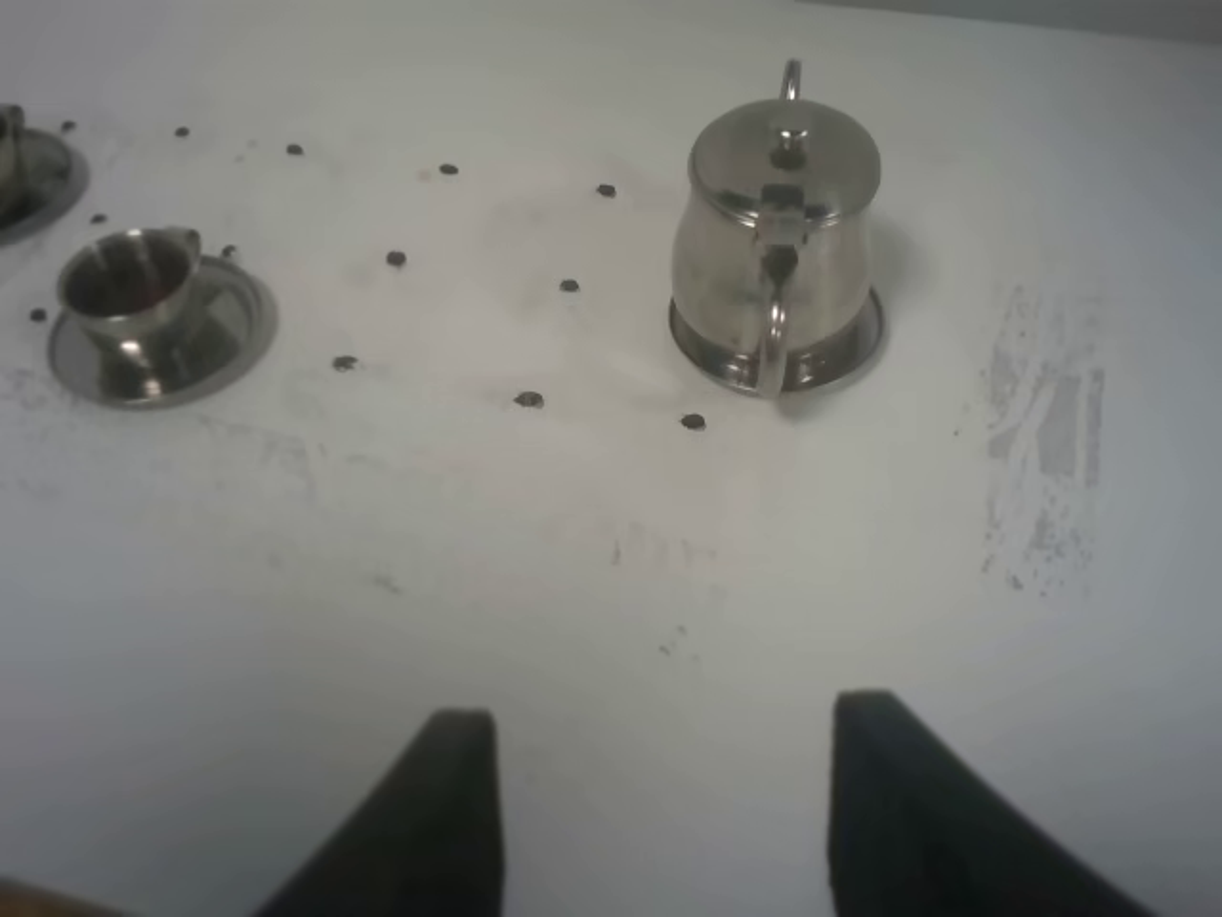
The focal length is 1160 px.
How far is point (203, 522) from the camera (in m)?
0.452
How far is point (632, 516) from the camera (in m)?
0.448
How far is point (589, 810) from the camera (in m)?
0.376
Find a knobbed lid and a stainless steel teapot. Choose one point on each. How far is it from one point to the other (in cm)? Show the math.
Knobbed lid: at (791, 142), depth ≈ 44.0 cm
Stainless steel teapot: at (774, 306), depth ≈ 45.0 cm
Difference across the image ≈ 6.0 cm
Depth difference = 45.0 − 44.0 = 1.0 cm
Total distance = √(difference across the image² + depth difference²) = √(6.0² + 1.0²) = 6.1 cm
